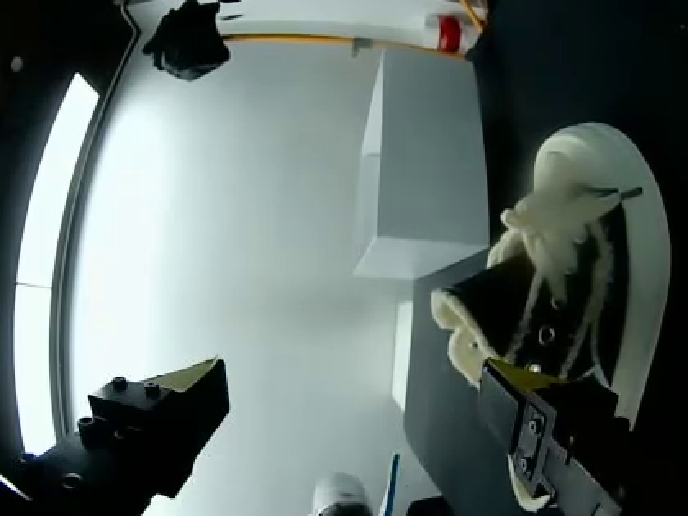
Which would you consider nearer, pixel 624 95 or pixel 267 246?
pixel 624 95

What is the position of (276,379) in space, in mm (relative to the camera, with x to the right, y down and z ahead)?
(-317, 562, 1518)

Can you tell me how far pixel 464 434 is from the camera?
39.7cm

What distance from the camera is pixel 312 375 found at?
1.532 m

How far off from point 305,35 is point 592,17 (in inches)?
53.07

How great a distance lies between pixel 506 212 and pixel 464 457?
36.5cm

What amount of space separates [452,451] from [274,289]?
1.260 m

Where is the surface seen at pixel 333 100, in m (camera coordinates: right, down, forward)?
(-0.063, -0.853, 1.750)

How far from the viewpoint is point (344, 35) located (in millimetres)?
1907

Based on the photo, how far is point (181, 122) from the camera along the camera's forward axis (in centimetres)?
169.2

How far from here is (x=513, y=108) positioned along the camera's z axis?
32.9 cm

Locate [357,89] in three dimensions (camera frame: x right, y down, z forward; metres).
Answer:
(0.072, -0.939, 1.770)

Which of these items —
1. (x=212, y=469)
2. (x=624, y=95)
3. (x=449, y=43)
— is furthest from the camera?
(x=449, y=43)

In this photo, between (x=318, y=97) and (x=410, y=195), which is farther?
(x=318, y=97)

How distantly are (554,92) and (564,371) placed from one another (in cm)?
24.8

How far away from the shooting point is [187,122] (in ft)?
5.553

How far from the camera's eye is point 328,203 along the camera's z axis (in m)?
1.660

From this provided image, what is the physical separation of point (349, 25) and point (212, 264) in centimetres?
173.6

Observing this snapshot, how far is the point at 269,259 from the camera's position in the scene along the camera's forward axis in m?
1.602

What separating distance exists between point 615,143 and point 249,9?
7.742 feet

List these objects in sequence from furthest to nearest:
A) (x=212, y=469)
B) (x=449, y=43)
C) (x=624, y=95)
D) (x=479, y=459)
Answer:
(x=449, y=43) > (x=212, y=469) > (x=479, y=459) > (x=624, y=95)

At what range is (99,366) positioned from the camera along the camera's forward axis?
1481 mm

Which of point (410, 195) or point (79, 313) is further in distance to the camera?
point (79, 313)
